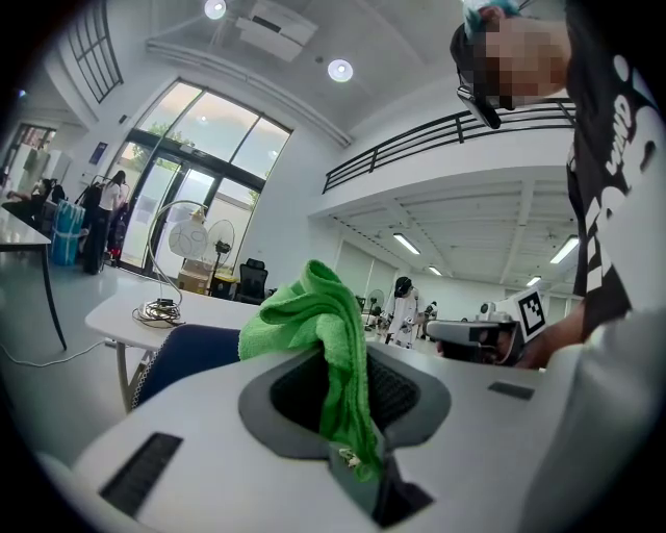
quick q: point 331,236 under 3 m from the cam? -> No.
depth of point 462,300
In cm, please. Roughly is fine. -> ~462 cm.
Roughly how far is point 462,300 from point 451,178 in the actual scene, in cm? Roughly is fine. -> ~509 cm.
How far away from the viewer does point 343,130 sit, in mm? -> ~3453 mm.
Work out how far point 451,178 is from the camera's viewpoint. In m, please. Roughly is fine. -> ~1.35 m.
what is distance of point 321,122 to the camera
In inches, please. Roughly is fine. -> ~124 in.
